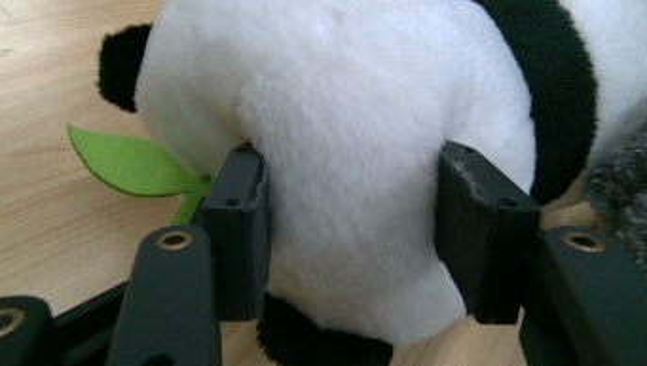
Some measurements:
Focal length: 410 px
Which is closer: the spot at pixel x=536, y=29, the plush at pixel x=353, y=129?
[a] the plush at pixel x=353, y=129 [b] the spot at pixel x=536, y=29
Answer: a
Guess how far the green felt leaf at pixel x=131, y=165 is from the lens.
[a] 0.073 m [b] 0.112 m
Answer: b
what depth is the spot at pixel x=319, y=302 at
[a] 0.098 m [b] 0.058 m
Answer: a
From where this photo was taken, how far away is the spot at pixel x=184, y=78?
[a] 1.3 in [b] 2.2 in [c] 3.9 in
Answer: c
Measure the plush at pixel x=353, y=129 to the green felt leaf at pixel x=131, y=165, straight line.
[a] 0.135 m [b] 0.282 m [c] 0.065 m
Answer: c
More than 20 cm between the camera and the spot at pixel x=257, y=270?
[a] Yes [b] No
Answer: b
